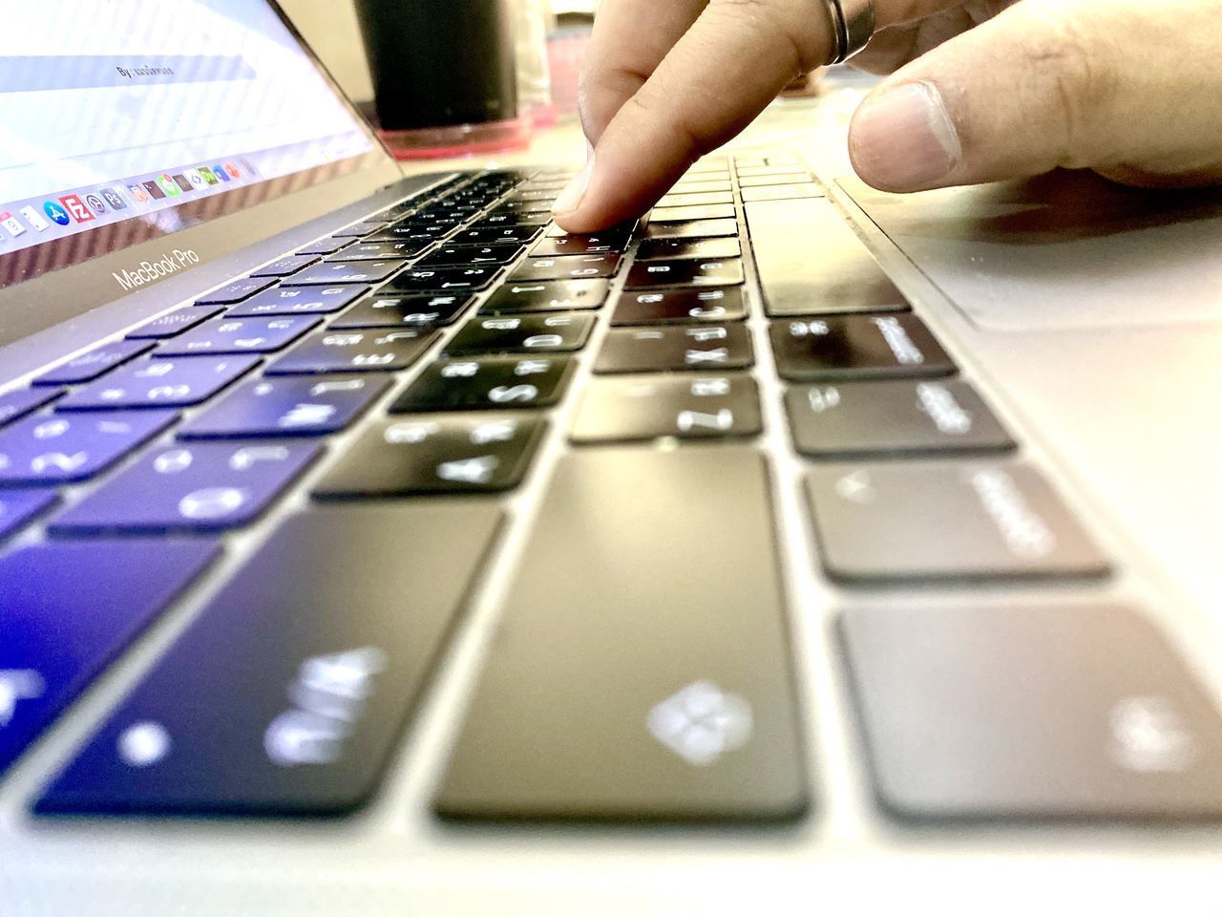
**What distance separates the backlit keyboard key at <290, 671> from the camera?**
about 5.1 centimetres

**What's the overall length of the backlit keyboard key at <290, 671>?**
about 2.9 centimetres

